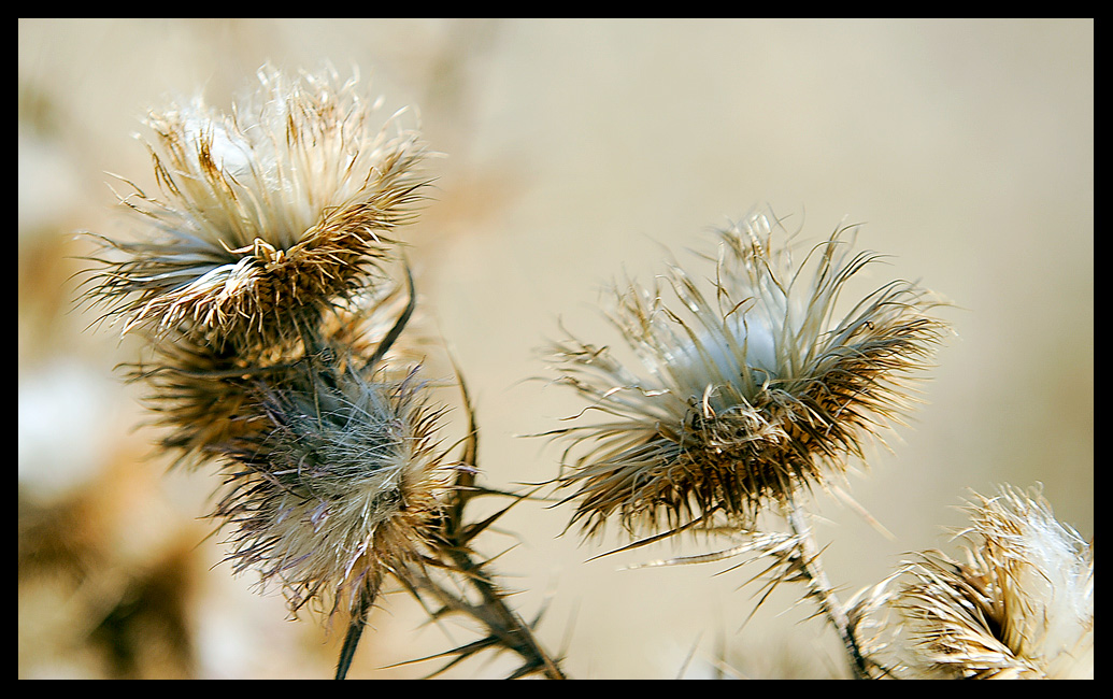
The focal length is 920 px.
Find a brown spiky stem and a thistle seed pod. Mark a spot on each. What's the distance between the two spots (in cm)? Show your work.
Brown spiky stem: pixel (824, 589), depth ≈ 9.3 cm
Thistle seed pod: pixel (740, 384), depth ≈ 9.2 cm
Offset in the image plane ≈ 2.3 cm
Depth offset = 9.3 - 9.2 = 0.1 cm
Total distance = √(offset in the image plane² + depth offset²) = √(2.3² + 0.1²) = 2.3 cm
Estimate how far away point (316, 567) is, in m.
0.090
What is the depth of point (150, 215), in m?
0.095
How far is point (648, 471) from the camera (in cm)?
9.0
